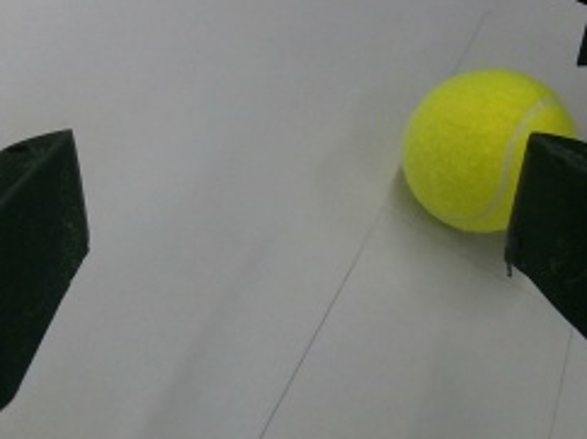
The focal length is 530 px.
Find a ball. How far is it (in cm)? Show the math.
Pixel: (479, 154)
Edge pixels: (427, 213), (528, 76)
Apparent size = √((528 − 427)² + (213 − 76)²) = 170 px
Real size ≈ 6.5 cm
Depth = focal length × real size / apparent size = 530 × 6.5 / 170 = 20.3 cm
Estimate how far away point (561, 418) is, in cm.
19.8
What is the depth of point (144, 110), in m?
0.24
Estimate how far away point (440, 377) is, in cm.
19.8
